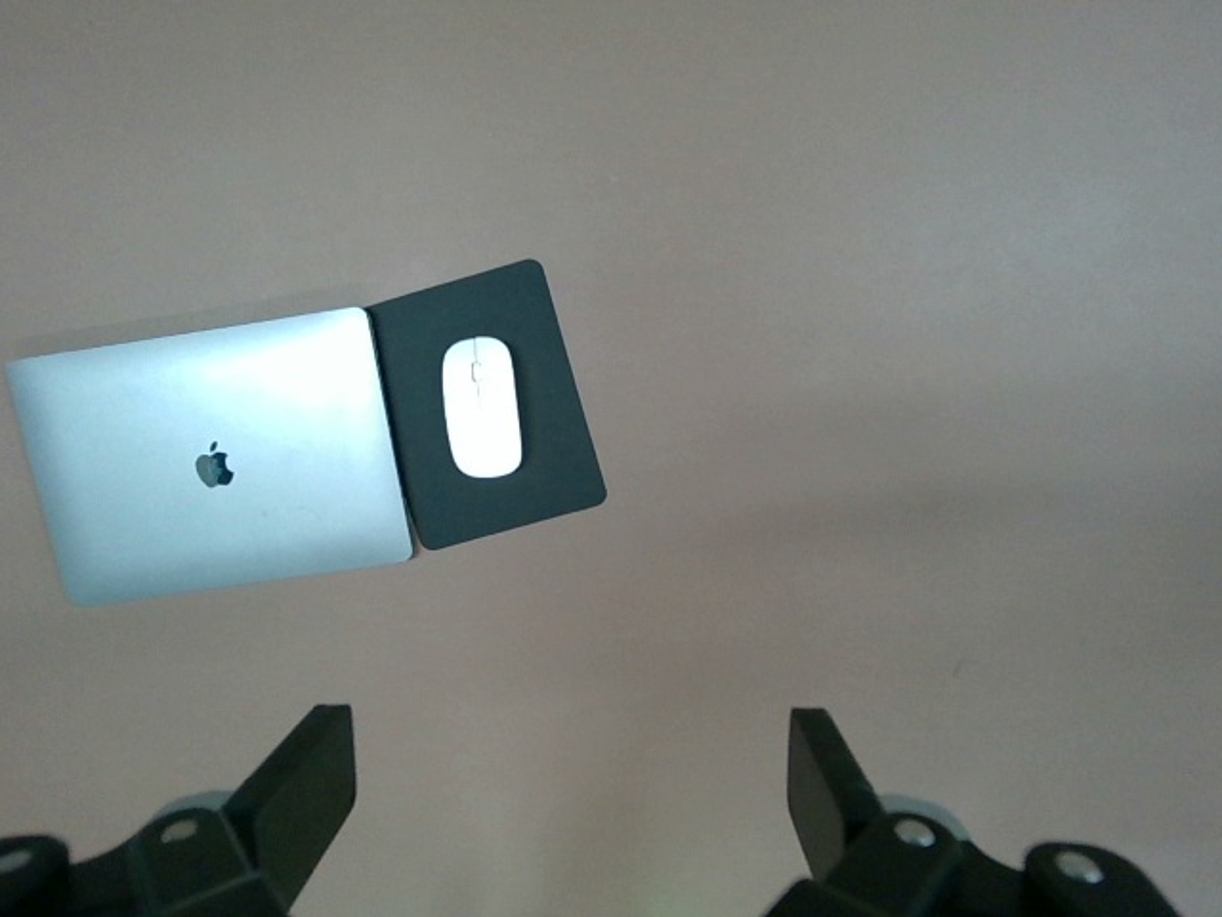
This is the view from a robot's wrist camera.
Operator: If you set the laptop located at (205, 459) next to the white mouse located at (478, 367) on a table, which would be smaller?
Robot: the white mouse
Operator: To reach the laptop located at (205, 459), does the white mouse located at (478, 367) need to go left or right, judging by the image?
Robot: left
